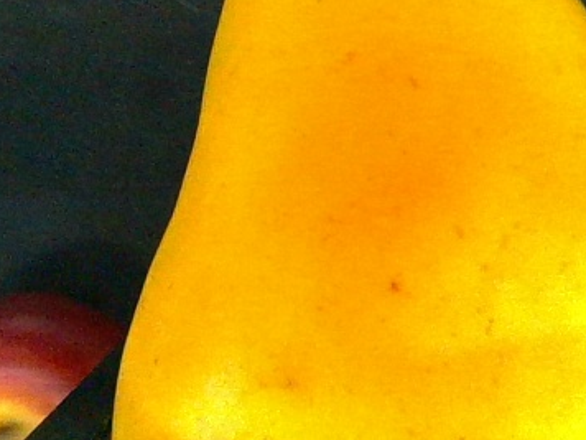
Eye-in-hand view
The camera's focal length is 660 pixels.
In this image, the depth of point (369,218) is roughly sixty-three millimetres.
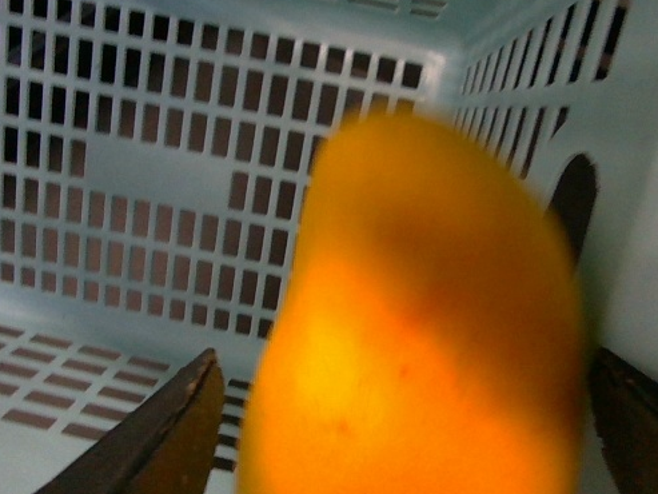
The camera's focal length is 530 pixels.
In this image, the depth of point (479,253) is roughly eighty-eight millimetres.
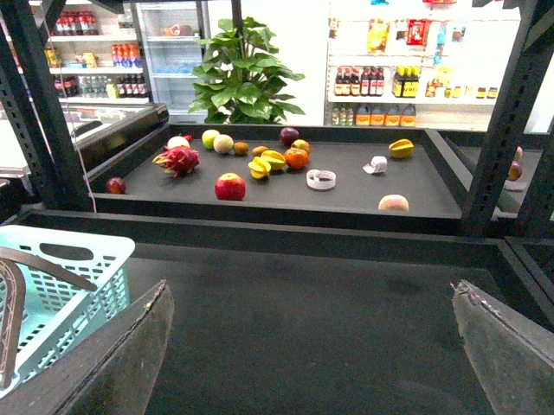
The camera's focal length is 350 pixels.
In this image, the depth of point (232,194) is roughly one thousand forty-two millimetres.
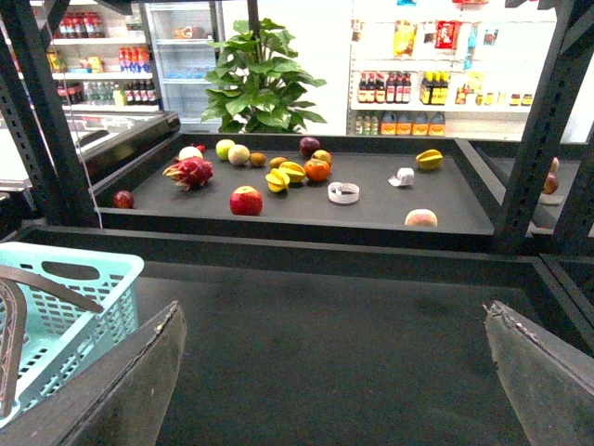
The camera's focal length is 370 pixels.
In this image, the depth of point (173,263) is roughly eight hundred seventy-one millimetres.
